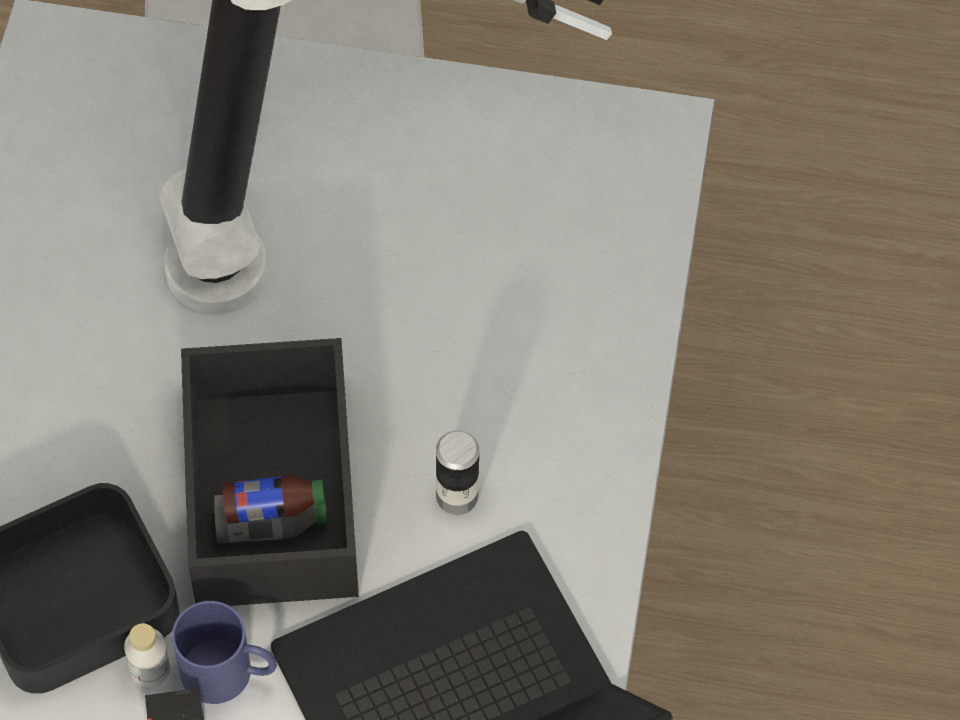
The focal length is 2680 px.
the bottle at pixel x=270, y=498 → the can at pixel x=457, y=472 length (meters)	0.23
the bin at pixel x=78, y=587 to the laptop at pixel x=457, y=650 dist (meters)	0.47
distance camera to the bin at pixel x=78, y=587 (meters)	3.30
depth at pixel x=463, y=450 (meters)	3.25
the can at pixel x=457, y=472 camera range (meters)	3.25
